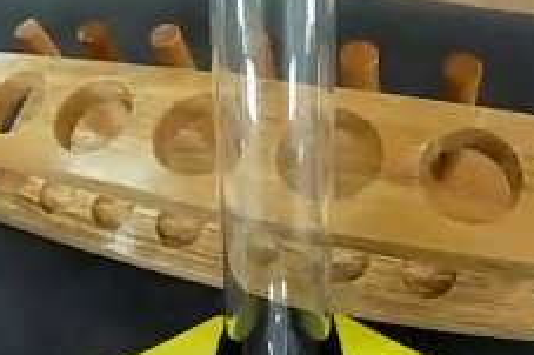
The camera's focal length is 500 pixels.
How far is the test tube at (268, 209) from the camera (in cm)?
9.0
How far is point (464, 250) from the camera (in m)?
0.088
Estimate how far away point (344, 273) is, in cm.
16.1
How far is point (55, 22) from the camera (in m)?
0.262
